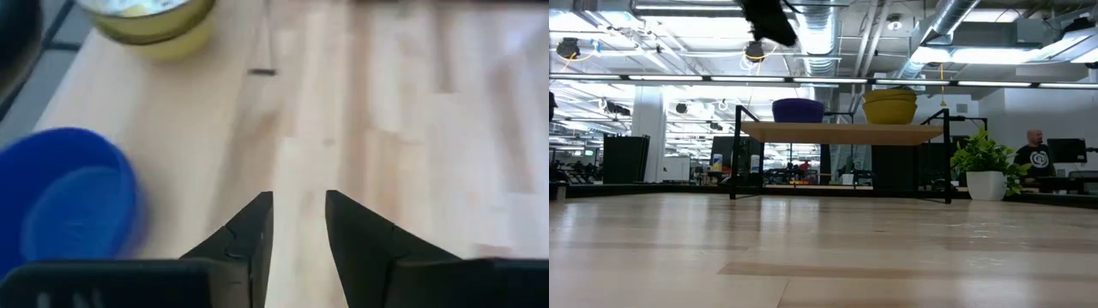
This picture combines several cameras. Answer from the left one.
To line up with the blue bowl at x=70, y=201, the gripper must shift left.
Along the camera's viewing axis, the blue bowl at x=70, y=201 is 25 centimetres out.
